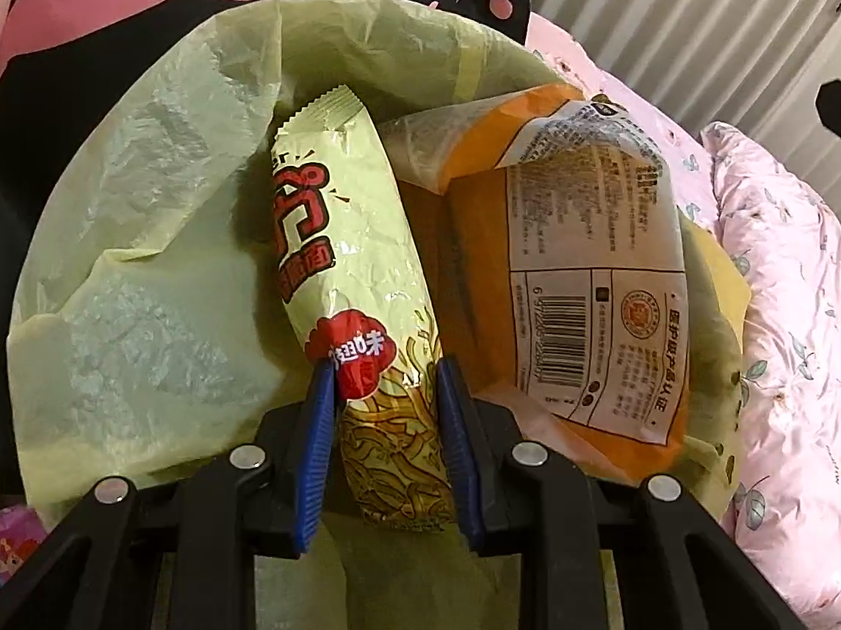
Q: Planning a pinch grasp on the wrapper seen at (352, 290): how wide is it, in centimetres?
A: about 4.0cm
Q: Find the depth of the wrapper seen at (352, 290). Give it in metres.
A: about 0.124m
